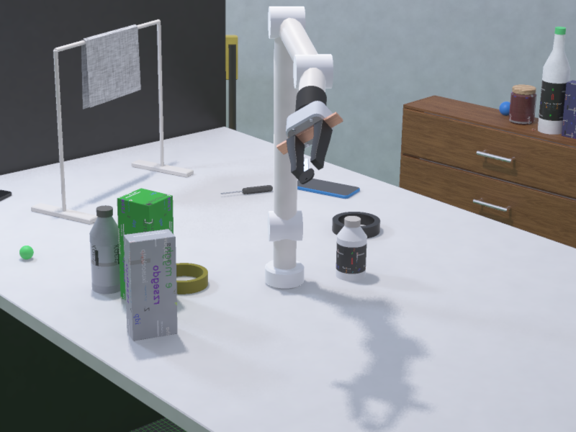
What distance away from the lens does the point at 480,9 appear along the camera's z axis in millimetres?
4792

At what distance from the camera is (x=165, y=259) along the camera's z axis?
1.949m

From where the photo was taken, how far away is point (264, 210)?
8.480ft

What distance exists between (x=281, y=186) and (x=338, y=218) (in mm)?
364

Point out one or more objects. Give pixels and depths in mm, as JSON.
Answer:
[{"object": "ball", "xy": [26, 252], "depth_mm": 2288}]

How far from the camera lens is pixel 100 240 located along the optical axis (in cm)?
211.9

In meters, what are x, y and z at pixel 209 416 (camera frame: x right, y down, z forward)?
(-0.115, 0.296, 1.745)

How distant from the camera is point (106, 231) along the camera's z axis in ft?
6.953

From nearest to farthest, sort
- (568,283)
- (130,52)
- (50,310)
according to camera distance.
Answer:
(50,310) < (568,283) < (130,52)

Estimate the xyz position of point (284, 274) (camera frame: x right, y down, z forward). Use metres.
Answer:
(-0.007, 0.108, 2.171)

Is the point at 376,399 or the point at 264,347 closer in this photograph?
the point at 376,399

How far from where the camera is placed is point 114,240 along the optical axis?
6.977ft

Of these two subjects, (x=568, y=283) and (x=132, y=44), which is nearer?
(x=568, y=283)

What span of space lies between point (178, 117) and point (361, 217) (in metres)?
0.788

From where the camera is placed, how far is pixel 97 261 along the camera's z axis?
84.07 inches

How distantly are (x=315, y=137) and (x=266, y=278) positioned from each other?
0.471 meters

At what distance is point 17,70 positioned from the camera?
275.1 centimetres

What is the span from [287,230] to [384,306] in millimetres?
223
